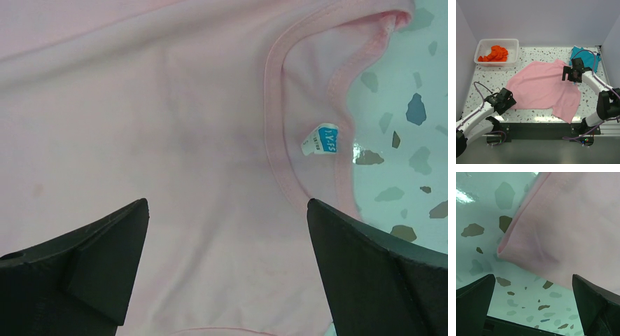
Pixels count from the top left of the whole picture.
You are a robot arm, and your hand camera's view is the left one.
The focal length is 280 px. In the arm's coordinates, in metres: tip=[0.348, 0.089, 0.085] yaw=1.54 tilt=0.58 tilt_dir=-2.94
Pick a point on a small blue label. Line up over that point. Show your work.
Small blue label: at (322, 140)
Where the gripper would land: (242, 166)
Error right in the image ≈ 0.059 m
Error up in the image ≈ 0.023 m
Image right, in the arm's axes = (cos(yaw), sin(yaw)) = (cos(1.54), sin(1.54)) = (0.031, 1.000)
Image up, in the arm's axes = (-sin(yaw), cos(yaw)) = (-1.000, 0.031)
Move = error right * image right + error up * image up = 0.059 * (0.031, 1.000) + 0.023 * (-1.000, 0.031) = (-0.021, 0.060) m
New position = tip + move = (0.348, 0.089) + (-0.021, 0.060) = (0.327, 0.149) m
Distance to move = sqrt((-0.021)^2 + 0.060^2) = 0.064 m
Lined up to begin with (within 0.02 m)? 0.064 >= 0.02, so no
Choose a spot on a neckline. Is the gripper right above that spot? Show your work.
Neckline: at (274, 126)
Where the gripper would land: (242, 166)
Error right in the image ≈ 0.024 m
Error up in the image ≈ 0.033 m
Image right, in the arm's axes = (cos(yaw), sin(yaw)) = (cos(1.54), sin(1.54)) = (0.031, 1.000)
Image up, in the arm's axes = (-sin(yaw), cos(yaw)) = (-1.000, 0.031)
Move = error right * image right + error up * image up = 0.024 * (0.031, 1.000) + 0.033 * (-1.000, 0.031) = (-0.032, 0.025) m
New position = tip + move = (0.348, 0.089) + (-0.032, 0.025) = (0.316, 0.114) m
Distance to move = sqrt((-0.032)^2 + 0.025^2) = 0.041 m
Lined up (within 0.02 m)? 0.041 >= 0.02, so no
